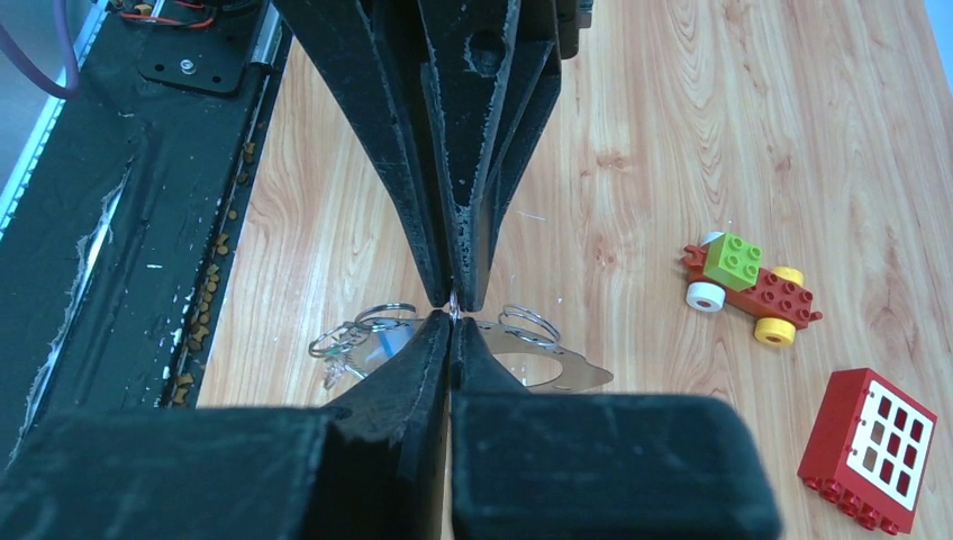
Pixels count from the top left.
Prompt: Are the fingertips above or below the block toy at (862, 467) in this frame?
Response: above

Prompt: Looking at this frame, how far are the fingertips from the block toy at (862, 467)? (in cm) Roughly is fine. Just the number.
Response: 36

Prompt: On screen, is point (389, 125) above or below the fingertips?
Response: above

